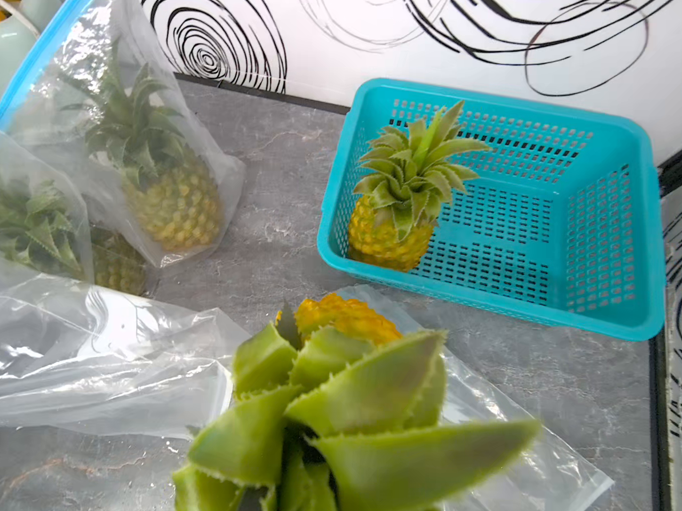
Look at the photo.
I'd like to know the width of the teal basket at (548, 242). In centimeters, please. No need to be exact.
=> 36 centimeters.
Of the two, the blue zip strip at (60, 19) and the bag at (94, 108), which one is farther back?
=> The bag.
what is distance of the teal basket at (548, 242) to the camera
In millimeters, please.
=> 469 millimeters.
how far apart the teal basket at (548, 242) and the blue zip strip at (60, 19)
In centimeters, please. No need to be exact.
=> 58 centimeters.
